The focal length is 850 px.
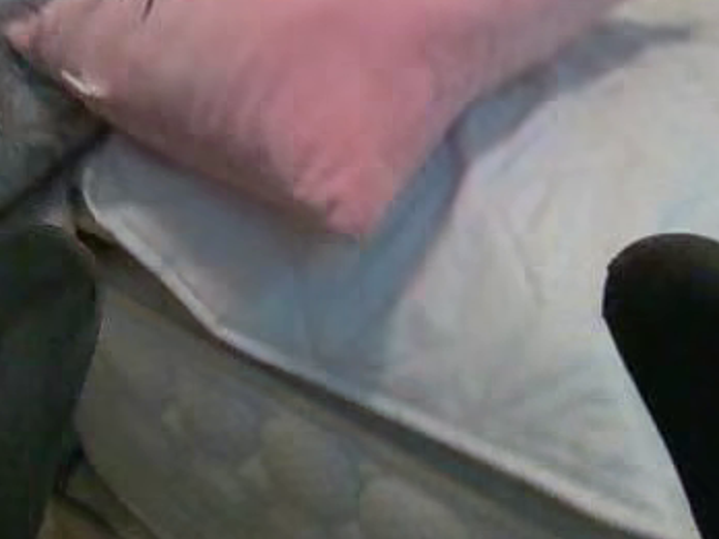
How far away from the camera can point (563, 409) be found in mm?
384

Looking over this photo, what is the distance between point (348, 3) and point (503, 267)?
0.15 meters

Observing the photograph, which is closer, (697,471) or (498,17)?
(697,471)

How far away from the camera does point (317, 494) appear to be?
1.611ft

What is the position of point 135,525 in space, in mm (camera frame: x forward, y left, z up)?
(686, 180, -205)

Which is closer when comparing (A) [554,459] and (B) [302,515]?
(A) [554,459]

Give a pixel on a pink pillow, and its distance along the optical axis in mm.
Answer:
(356, 15), 394 mm

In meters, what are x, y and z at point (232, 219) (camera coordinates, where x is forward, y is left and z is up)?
(0.473, 0.072, 0.028)

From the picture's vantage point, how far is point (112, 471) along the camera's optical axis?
2.165ft

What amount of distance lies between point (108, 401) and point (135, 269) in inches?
5.46

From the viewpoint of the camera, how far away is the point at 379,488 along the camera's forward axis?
45.5 centimetres

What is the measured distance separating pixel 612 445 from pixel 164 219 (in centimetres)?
26.8

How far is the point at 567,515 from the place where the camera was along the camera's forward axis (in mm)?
385

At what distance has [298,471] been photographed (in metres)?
0.49

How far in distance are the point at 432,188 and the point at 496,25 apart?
9.3 cm

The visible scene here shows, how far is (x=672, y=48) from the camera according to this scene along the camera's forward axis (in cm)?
60.8

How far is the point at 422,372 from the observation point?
0.42 m

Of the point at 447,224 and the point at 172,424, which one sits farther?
the point at 172,424
